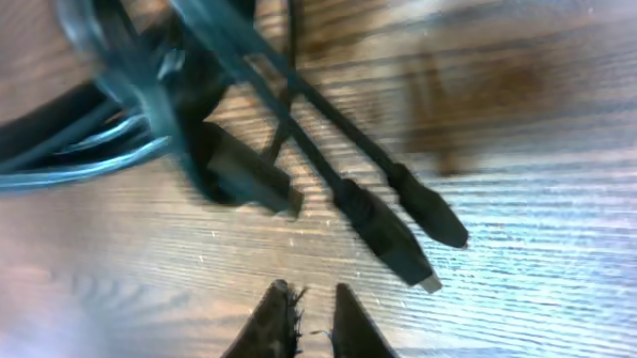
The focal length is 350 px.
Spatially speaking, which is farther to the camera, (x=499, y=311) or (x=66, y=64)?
(x=66, y=64)

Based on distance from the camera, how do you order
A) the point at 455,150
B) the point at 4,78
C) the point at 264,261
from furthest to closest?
the point at 4,78, the point at 264,261, the point at 455,150

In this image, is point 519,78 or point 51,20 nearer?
point 519,78

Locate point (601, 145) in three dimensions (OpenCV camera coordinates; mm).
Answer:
(80, -9, 97)

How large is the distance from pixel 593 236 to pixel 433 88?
2.66 inches

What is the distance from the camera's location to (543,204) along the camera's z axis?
4.31 inches

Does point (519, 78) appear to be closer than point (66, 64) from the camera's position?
Yes

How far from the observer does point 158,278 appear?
0.232 metres

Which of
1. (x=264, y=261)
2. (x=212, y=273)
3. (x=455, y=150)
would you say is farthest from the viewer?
(x=212, y=273)

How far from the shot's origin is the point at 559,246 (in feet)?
0.367

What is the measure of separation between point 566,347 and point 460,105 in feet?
0.312

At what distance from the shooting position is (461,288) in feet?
0.438

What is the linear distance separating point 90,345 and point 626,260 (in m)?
0.418

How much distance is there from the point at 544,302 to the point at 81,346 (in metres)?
0.413

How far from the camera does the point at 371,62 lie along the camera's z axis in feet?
0.385

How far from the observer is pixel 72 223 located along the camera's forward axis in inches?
10.26

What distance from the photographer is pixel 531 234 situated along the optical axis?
115 millimetres

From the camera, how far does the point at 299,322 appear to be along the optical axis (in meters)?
0.184

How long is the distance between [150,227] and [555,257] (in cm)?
20.8

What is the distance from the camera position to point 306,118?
137 millimetres

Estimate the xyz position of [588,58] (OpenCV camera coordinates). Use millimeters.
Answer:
(72, -32, 91)

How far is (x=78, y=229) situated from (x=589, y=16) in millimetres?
313

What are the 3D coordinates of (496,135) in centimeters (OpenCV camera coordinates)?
(5.6, -1.4, 10.8)
